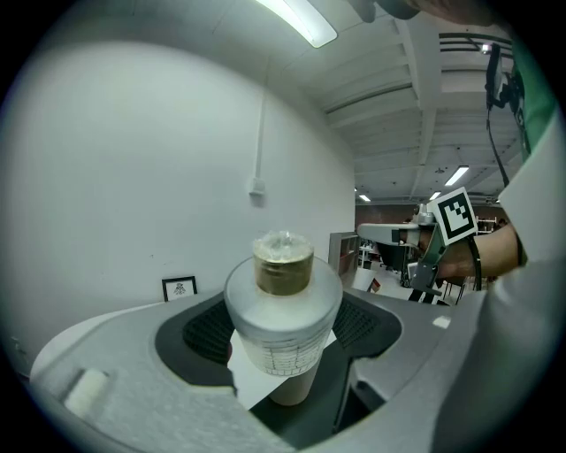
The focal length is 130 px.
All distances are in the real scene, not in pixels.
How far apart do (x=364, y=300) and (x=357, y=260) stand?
7.630ft

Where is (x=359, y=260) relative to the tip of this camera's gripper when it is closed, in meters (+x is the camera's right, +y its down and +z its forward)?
(2.484, 1.100, 3.824)

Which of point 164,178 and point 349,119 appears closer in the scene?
point 164,178

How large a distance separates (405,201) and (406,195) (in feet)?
0.757

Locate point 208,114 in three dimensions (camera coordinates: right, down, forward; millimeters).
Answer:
(-396, -587, 530)

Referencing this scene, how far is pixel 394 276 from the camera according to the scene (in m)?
3.112

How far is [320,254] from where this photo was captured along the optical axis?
4.439ft

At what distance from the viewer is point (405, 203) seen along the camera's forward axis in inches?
173.28

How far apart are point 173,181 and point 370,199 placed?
6.292 m

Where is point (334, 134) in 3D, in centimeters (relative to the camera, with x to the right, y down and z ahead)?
(72.4, -128.1, 158.9)

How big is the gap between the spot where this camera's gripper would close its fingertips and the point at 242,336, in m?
0.058

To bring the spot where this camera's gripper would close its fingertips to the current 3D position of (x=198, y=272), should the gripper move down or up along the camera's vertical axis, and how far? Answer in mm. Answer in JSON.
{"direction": "down", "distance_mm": 173}

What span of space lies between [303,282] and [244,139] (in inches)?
34.10

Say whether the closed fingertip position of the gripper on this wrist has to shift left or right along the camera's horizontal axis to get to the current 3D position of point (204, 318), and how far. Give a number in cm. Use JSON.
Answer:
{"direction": "left", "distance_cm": 4.7}

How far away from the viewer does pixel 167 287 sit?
17.50 inches

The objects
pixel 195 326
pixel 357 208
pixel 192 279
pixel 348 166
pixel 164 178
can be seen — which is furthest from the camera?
pixel 357 208

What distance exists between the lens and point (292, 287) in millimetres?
61

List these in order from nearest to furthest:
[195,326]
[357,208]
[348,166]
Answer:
[195,326] → [348,166] → [357,208]

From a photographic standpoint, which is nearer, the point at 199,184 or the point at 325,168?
the point at 199,184

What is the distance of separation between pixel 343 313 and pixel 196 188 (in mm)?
688

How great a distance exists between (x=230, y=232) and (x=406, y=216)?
677.8 cm

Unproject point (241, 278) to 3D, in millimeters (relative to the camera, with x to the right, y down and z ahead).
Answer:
(-25, 32, 76)

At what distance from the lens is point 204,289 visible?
0.577 m

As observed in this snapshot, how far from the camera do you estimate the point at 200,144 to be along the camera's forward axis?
532 mm

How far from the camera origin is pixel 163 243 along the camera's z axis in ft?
1.490

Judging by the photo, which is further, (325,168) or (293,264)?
(325,168)

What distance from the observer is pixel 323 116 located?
54.04 inches
